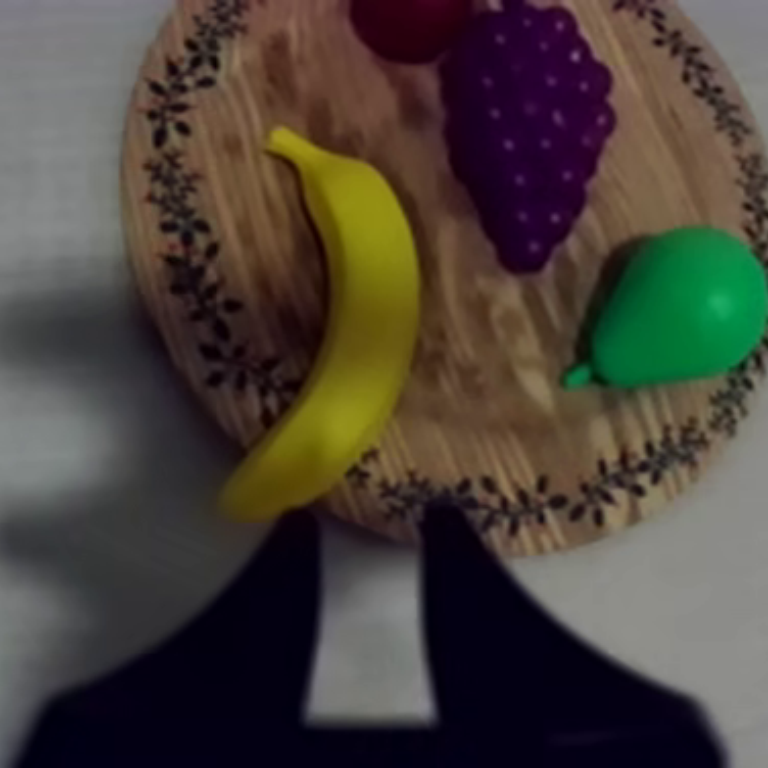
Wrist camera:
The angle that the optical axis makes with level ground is 75 degrees.
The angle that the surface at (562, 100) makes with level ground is 7 degrees.
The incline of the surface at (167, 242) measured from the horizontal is 7 degrees.
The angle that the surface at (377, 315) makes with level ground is 13 degrees.
